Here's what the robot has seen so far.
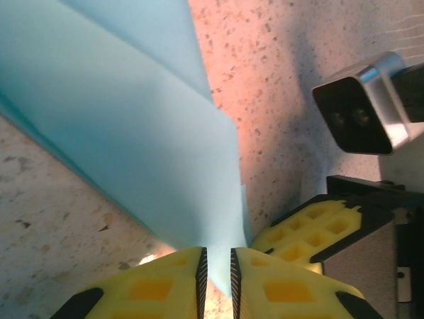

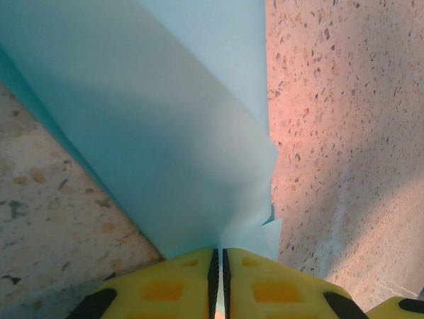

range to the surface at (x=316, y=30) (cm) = 11
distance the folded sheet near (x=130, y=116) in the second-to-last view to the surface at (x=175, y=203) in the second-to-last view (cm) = 3
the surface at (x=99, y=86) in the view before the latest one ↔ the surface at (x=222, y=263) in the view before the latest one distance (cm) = 9
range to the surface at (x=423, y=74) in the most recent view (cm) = 21
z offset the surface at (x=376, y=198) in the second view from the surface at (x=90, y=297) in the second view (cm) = 14
